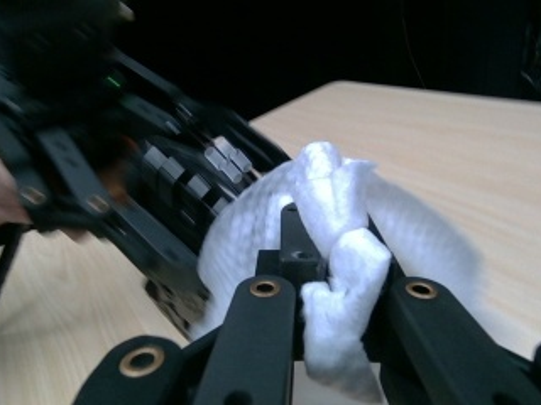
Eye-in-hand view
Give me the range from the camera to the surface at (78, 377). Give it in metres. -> 0.261
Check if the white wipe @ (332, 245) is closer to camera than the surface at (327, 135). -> Yes.
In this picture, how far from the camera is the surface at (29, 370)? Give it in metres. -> 0.277
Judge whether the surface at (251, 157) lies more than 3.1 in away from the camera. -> Yes.
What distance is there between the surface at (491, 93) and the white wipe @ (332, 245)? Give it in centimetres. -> 165.7
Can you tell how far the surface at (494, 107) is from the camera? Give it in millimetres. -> 452
